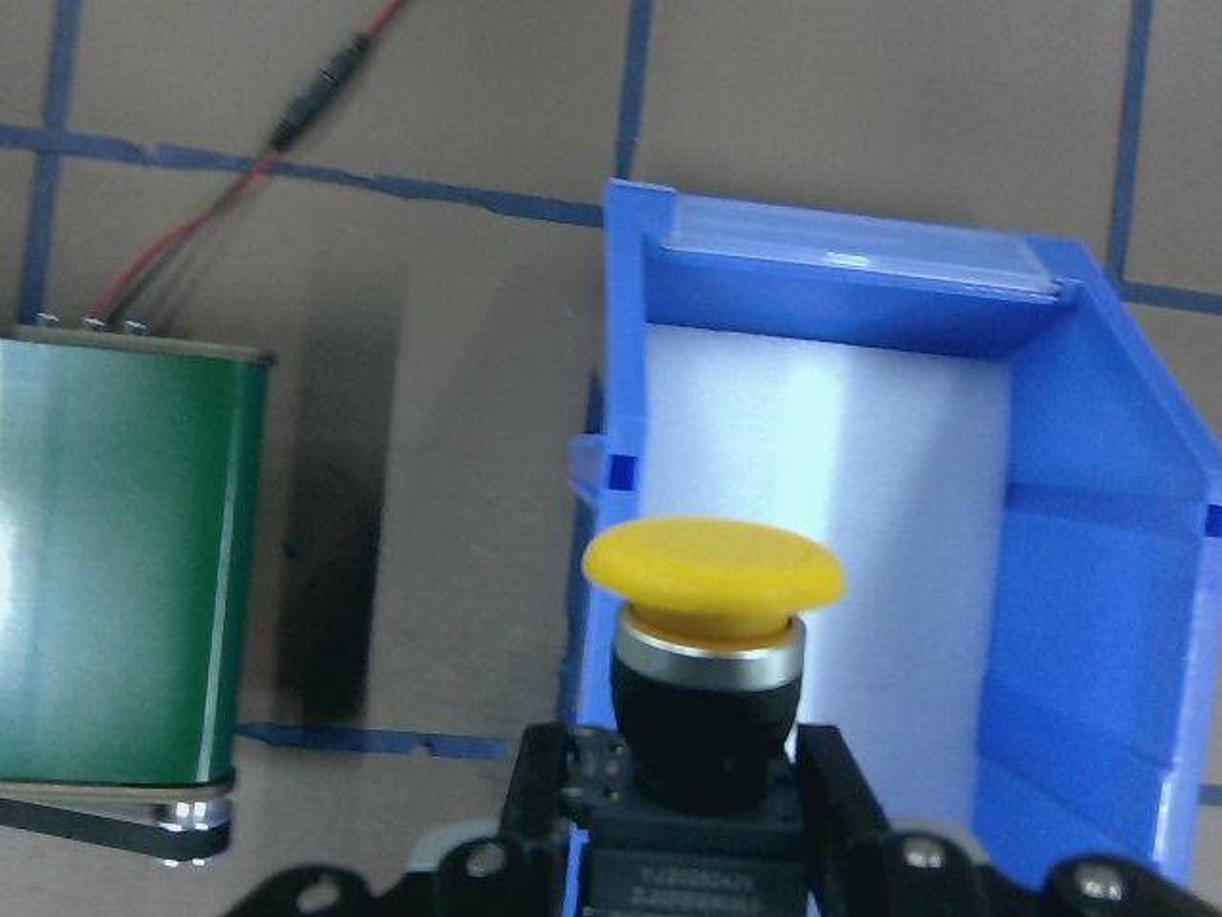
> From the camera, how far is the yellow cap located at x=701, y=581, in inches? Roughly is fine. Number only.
5
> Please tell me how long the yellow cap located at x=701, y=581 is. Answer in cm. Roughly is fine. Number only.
4
